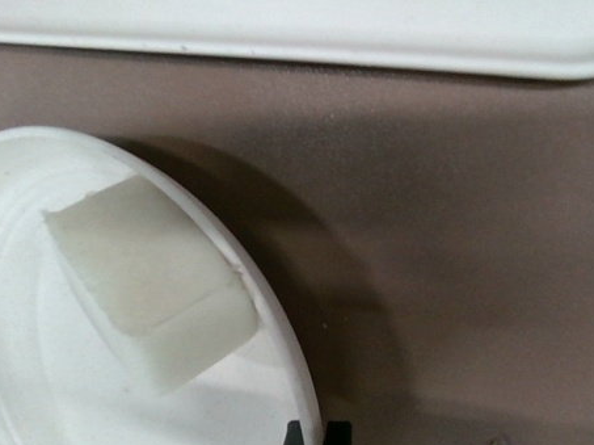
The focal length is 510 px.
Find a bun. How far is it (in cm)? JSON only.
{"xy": [147, 292], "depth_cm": 14.1}
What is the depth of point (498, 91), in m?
0.129
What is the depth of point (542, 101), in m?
0.126
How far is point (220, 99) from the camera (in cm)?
16.0
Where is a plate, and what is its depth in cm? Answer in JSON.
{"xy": [9, 381], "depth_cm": 23.1}
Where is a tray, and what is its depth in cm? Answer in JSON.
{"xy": [324, 0], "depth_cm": 13.5}
